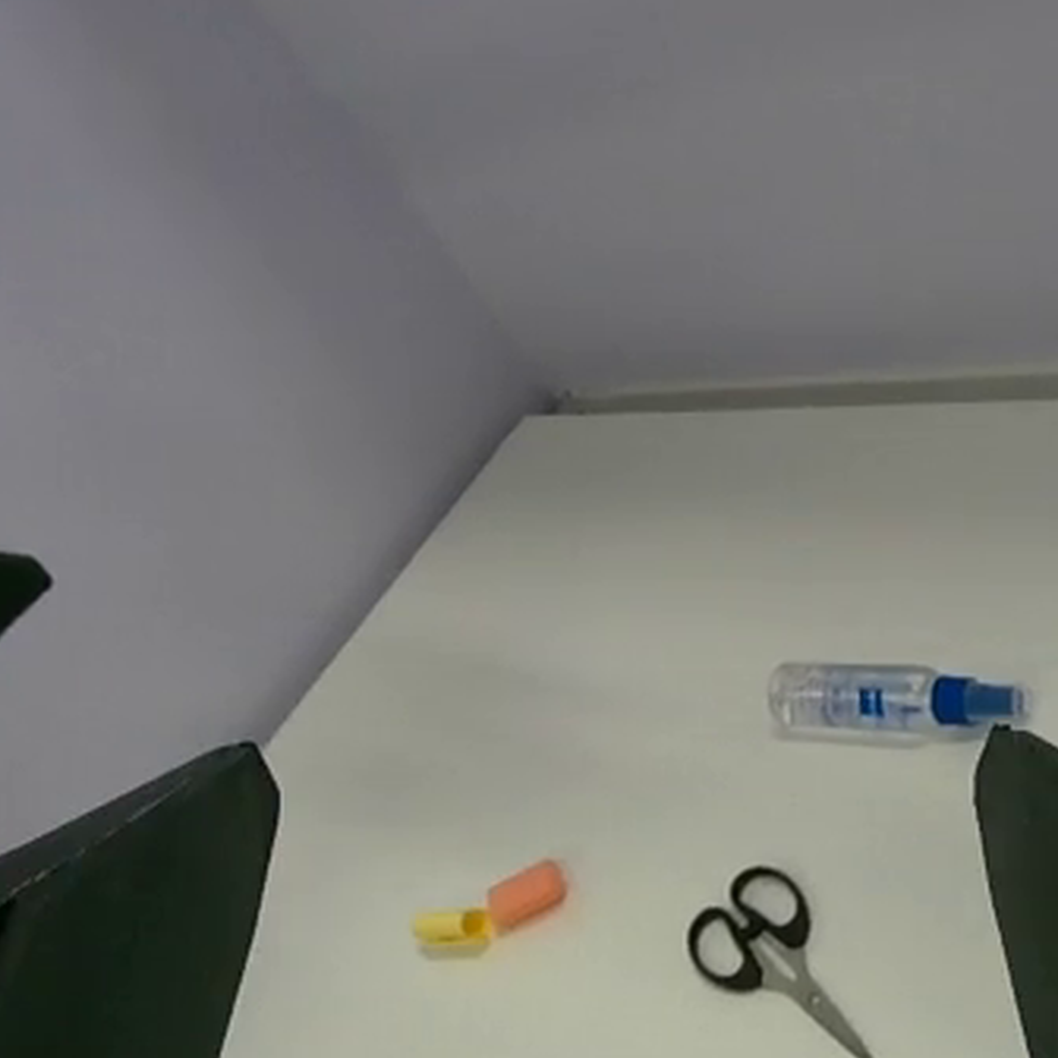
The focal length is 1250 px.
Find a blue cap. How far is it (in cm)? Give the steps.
Position in the image: (965, 703)
Opposite edges: (933, 702), (1024, 702)
Size in pixels = 1024 - 933 = 91 px
Real size ≈ 4.0 cm
Depth = focal length × real size / size in pixels = 1250 × 4.0 / 91 = 54.9 cm
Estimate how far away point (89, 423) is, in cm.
81.7
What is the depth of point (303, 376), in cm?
91.5
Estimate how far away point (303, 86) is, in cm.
88.7
